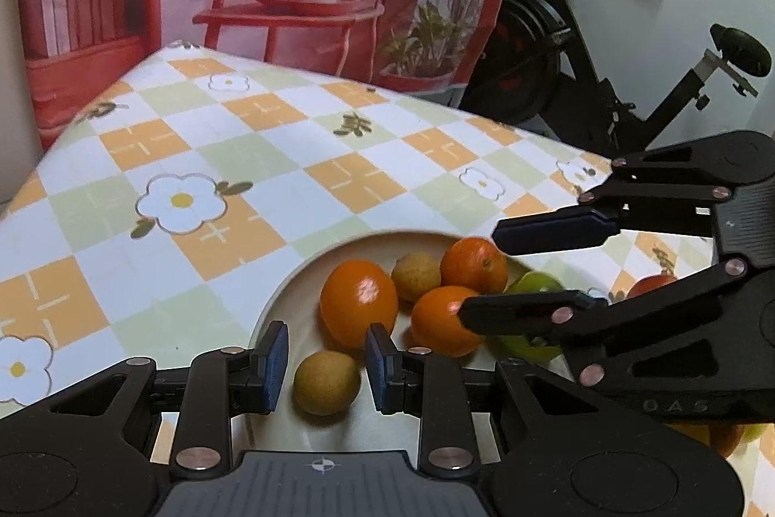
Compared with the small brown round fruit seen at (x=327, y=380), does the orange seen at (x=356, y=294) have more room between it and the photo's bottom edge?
Yes
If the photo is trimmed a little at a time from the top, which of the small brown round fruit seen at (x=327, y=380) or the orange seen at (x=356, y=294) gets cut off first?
The orange
